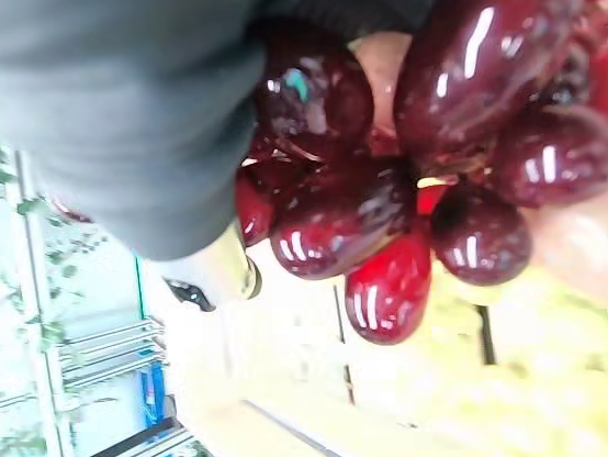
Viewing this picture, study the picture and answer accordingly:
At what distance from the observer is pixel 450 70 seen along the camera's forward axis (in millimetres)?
65

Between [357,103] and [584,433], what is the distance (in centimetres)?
16.1

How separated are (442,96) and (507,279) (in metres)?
0.048

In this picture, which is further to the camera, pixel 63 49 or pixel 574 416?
pixel 574 416

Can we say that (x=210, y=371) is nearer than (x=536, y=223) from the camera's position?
No

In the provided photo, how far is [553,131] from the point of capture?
66 mm

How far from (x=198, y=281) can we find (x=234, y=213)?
21 millimetres

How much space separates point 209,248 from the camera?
7.4 centimetres

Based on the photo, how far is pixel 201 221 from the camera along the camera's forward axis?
66mm

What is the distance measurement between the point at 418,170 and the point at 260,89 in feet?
0.131

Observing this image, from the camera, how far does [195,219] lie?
6.5cm

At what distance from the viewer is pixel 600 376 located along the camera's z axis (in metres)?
0.147

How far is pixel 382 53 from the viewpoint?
7.8cm

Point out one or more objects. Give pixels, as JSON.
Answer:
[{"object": "dark red grapes", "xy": [401, 178]}]

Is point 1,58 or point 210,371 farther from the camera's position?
point 210,371

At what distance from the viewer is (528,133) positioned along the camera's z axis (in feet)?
0.224

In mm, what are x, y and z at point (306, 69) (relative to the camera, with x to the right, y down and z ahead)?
(0, -31, 70)

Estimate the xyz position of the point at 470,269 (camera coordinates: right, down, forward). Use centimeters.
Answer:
(3.8, 0.9, 8.3)
